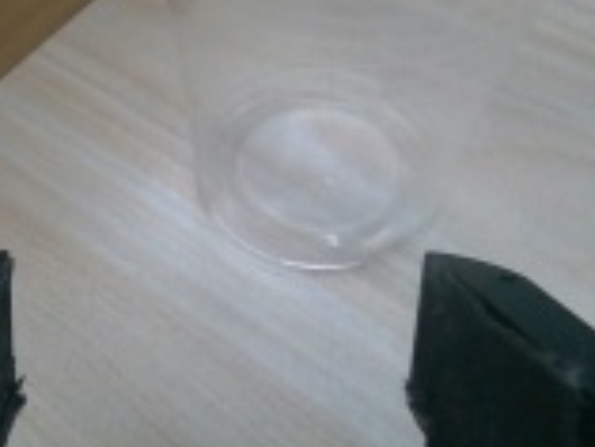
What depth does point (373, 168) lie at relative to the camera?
0.134 m

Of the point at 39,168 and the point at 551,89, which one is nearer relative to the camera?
the point at 39,168

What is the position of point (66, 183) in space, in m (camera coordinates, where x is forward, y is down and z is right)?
(0.169, -0.008, -0.049)

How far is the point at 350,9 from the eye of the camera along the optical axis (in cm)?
10.2

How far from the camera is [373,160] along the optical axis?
5.21 inches

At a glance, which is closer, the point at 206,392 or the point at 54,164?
the point at 206,392

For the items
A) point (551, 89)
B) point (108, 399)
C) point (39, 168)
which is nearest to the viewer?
point (108, 399)

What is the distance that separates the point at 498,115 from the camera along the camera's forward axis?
18.7 cm

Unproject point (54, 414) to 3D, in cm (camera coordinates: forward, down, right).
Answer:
(13.9, 3.4, -4.3)

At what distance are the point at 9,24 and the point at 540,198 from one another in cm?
11.8

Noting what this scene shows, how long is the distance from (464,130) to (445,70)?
2.3 cm

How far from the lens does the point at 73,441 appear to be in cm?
13.7

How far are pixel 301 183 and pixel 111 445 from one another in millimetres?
55

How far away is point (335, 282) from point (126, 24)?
0.279ft

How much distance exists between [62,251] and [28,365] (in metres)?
0.025

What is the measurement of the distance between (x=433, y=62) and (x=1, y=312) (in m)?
0.064

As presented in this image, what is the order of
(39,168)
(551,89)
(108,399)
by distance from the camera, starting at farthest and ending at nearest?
(551,89) → (39,168) → (108,399)

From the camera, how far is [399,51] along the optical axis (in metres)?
0.110

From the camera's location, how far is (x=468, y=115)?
133 mm

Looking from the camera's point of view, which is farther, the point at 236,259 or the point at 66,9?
the point at 66,9

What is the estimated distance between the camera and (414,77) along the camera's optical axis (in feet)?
0.379

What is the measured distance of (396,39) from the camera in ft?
0.352

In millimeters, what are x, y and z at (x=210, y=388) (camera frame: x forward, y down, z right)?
(145, 29, -16)
